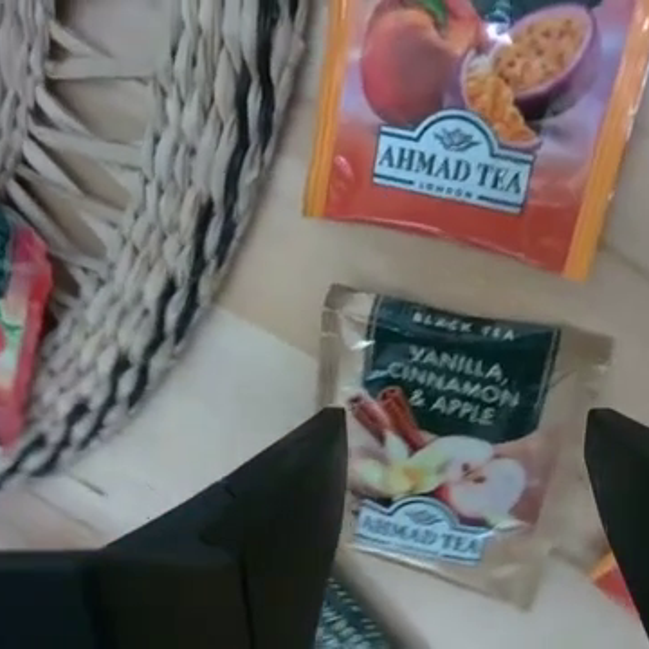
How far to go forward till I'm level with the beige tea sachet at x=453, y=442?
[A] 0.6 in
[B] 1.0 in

B

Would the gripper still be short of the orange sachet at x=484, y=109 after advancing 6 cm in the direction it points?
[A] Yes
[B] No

B

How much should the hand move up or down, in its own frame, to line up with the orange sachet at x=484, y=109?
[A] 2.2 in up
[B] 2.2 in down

A

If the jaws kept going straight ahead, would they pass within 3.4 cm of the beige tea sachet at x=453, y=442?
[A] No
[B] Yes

B

